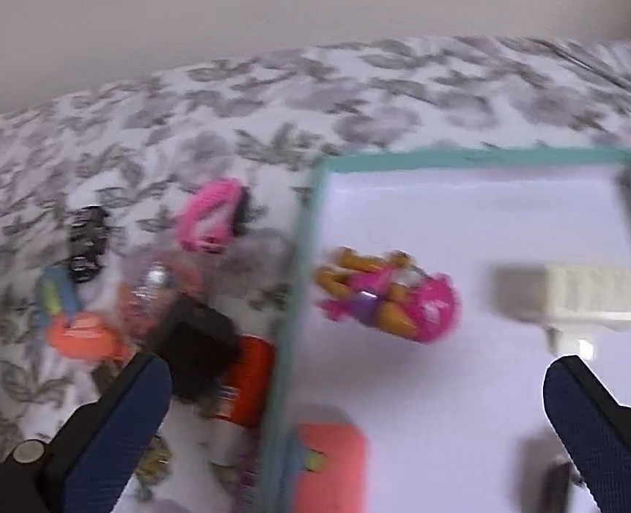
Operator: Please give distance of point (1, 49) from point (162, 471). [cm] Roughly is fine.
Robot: Approx. 72 cm.
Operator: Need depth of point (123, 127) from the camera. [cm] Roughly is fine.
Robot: Approx. 48 cm.
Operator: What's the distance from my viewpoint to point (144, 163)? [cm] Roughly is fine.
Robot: Approx. 42 cm.
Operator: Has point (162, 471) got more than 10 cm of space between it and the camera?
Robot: Yes.
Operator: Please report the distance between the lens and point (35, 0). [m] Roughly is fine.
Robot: Approx. 0.49 m.
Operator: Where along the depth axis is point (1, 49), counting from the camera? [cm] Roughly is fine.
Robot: Approx. 56 cm.
